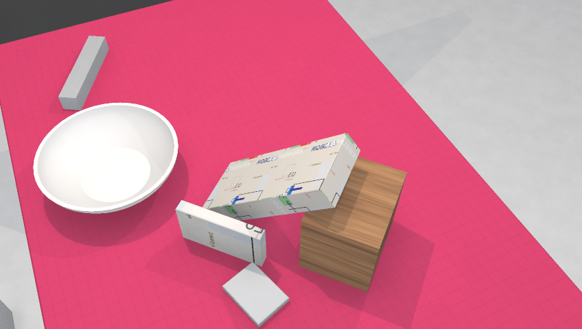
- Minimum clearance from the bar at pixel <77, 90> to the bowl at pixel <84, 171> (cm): 5.4
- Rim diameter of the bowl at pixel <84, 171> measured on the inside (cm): 14.8
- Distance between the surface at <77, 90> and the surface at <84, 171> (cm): 12.6
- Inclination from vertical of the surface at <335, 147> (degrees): 51
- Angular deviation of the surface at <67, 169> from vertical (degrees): 50
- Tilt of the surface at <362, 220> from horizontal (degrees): 0
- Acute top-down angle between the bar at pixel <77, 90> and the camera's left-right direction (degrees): 85
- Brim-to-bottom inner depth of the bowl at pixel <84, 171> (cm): 3.9
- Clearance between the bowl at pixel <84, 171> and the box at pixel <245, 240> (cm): 3.8
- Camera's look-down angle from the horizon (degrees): 52
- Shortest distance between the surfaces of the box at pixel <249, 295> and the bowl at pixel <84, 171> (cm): 12.4
